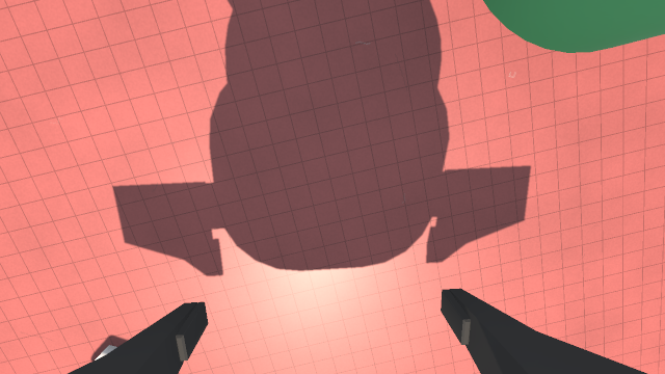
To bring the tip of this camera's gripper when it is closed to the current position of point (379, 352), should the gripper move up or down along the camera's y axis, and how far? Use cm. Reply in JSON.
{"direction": "down", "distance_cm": 3.1}

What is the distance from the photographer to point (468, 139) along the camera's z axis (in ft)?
0.334

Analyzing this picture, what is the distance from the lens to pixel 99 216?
102mm

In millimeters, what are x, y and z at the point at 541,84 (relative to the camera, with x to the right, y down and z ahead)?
(73, -36, 99)

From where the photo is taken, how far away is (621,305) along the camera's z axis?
12.0 cm

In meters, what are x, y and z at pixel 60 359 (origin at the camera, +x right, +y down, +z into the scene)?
(-0.109, 0.069, 0.114)

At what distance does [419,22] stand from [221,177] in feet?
0.278

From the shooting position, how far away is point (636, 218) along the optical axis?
0.112 meters

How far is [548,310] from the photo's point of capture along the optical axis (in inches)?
4.69

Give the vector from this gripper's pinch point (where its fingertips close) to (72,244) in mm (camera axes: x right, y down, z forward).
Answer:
(-93, -18, 9)

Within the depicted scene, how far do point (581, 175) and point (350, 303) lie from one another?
0.101 m

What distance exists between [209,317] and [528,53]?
152mm

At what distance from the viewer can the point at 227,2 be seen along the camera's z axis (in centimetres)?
8.9

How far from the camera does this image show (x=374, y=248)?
0.109 m

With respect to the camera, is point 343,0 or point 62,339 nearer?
point 343,0

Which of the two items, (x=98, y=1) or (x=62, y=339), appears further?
(x=62, y=339)

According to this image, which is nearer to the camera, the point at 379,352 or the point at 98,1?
the point at 98,1

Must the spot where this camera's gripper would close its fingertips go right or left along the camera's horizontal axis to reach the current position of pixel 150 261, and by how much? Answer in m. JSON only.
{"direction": "left", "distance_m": 0.066}

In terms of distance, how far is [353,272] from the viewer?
111mm

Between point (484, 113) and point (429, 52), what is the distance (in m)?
0.029

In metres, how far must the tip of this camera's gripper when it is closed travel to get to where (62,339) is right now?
0.107

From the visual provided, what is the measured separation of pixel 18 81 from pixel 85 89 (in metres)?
0.021

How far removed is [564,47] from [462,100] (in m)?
0.034

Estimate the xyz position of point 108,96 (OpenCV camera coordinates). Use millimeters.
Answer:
(-74, -30, 93)

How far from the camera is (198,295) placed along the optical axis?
11.0cm
